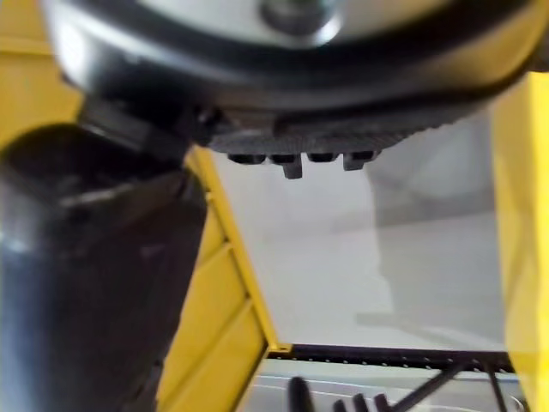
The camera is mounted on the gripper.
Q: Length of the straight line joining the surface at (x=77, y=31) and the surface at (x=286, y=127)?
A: Approximately 4.6 cm.
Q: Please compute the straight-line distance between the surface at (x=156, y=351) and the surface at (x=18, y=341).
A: Approximately 2.8 cm.
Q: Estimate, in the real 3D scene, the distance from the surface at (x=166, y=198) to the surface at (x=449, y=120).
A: Approximately 6.6 cm.
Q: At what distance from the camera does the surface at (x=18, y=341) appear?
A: Approximately 4.7 cm.
